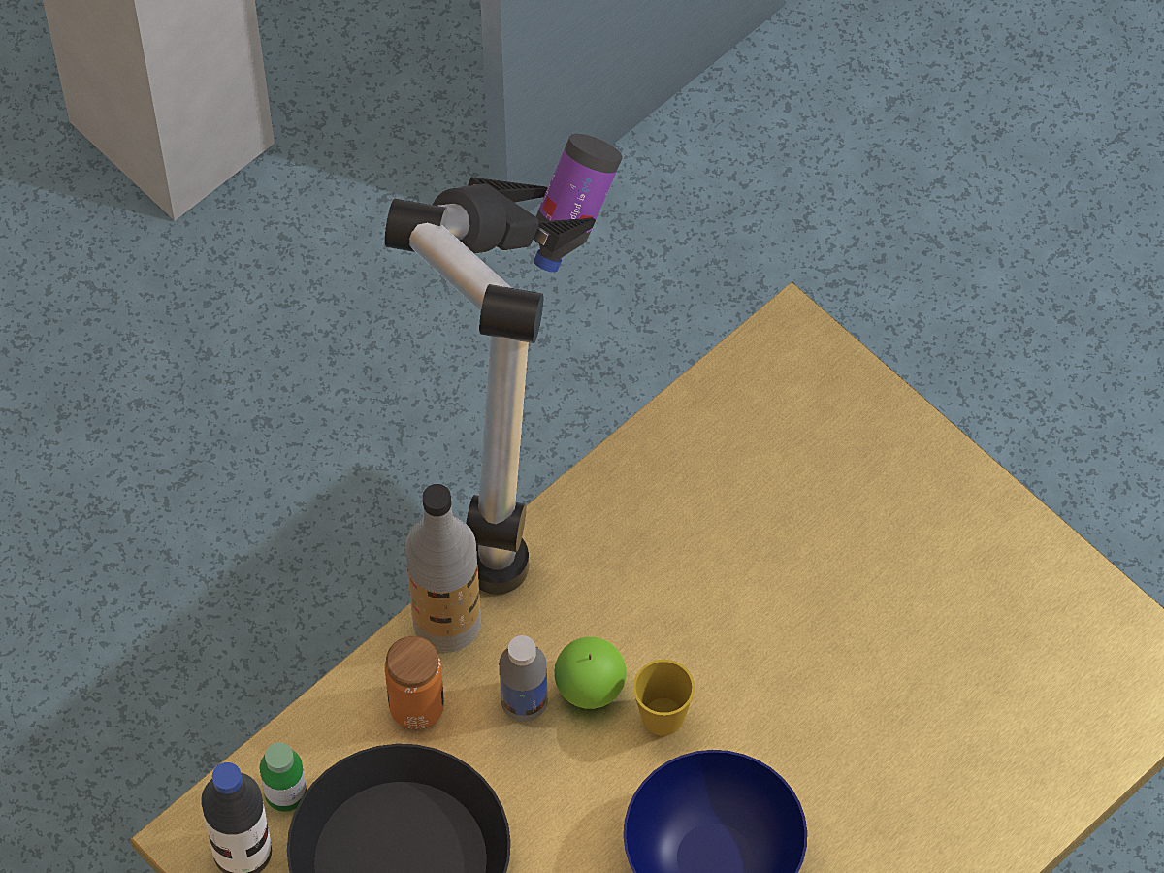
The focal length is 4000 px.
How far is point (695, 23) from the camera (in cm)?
539.6
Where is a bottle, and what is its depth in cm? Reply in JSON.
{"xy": [282, 777], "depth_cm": 428.2}
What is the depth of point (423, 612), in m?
4.37
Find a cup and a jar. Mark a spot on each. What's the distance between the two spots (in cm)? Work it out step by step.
Cup: pixel (663, 695), depth ≈ 440.2 cm
Jar: pixel (414, 683), depth ≈ 428.9 cm
Gap in the image plane ≈ 27.1 cm
Depth gap = 440.2 − 428.9 = 11.3 cm
Distance = √(gap in the image plane² + depth gap²) = √(27.1² + 11.3²) = 29.4 cm
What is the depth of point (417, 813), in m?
4.34
